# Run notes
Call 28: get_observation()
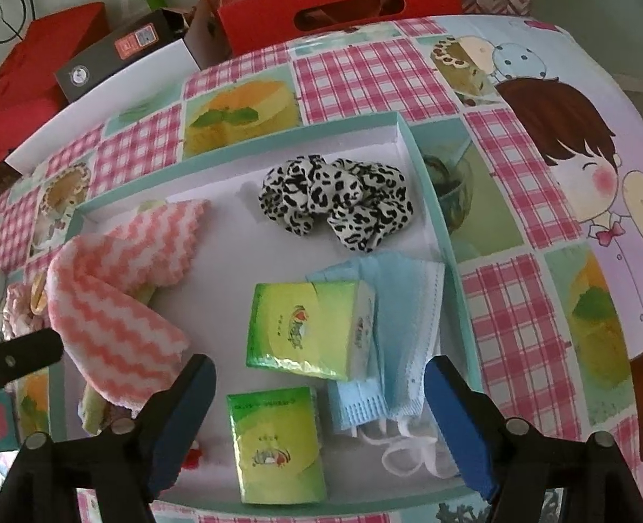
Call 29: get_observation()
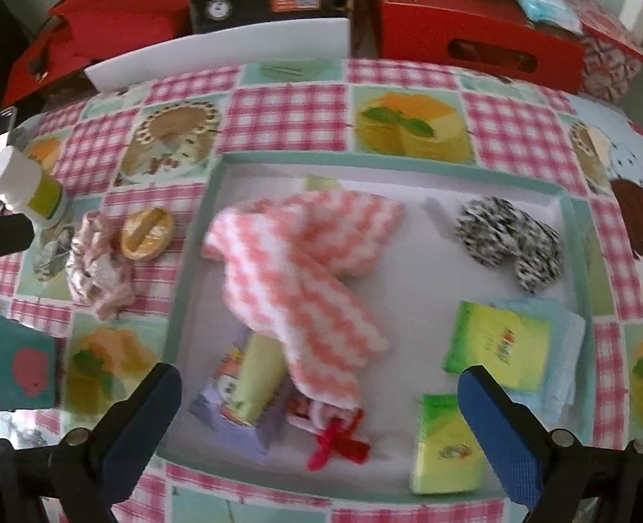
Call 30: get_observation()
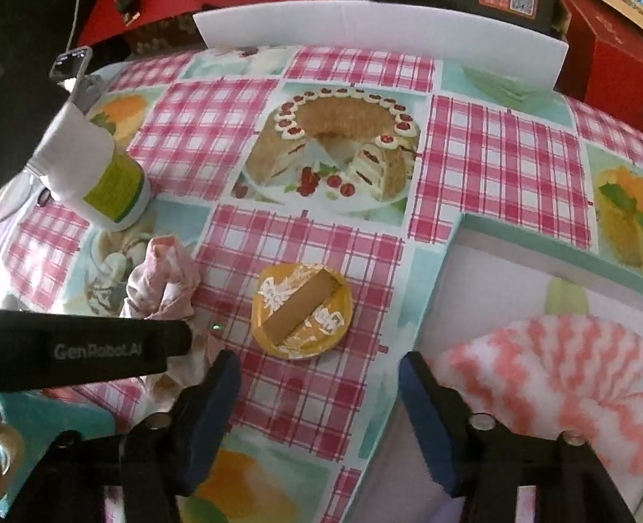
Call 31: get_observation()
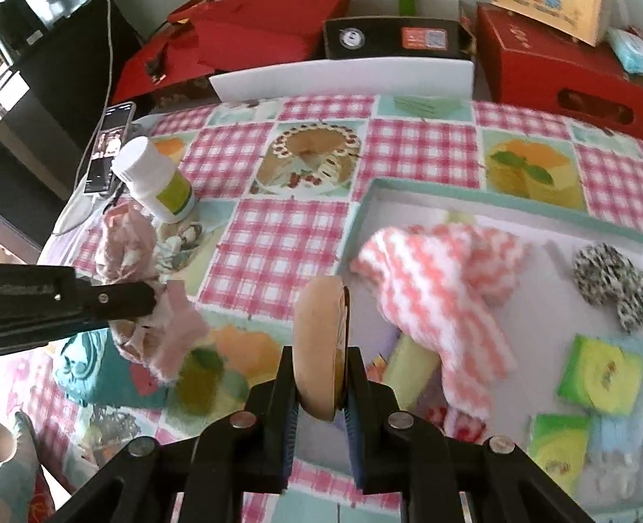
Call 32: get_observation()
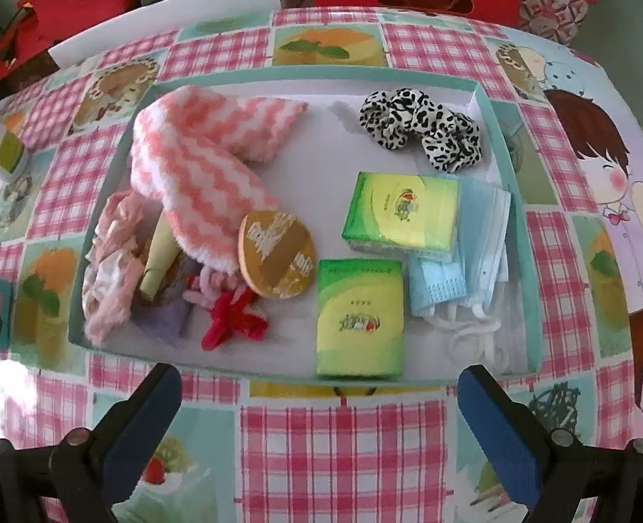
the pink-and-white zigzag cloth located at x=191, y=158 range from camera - 16.3 cm
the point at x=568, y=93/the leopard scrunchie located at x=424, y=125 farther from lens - the point at x=568, y=93
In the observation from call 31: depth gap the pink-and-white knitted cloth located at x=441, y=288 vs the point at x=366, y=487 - 10.5 cm
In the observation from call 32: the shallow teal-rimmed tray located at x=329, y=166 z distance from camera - 23.1 cm
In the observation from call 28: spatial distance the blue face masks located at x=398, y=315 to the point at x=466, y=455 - 9.4 cm
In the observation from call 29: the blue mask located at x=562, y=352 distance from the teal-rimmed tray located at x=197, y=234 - 27.2 cm
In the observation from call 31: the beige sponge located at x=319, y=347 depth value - 8.6 cm
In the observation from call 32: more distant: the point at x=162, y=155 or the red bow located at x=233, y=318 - the red bow located at x=233, y=318
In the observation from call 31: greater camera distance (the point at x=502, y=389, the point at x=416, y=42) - the point at x=416, y=42
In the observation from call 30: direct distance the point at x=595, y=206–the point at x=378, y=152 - 15.8 cm
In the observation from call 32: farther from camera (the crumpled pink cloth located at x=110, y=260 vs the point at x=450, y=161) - the point at x=450, y=161
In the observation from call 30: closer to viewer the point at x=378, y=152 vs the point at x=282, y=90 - the point at x=378, y=152
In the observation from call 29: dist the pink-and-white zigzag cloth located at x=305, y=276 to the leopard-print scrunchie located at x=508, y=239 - 13.9 cm
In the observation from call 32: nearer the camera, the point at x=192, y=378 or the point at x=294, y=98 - the point at x=192, y=378
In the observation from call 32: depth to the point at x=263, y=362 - 18.6 cm
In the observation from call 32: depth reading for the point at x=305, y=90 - 25.6 cm
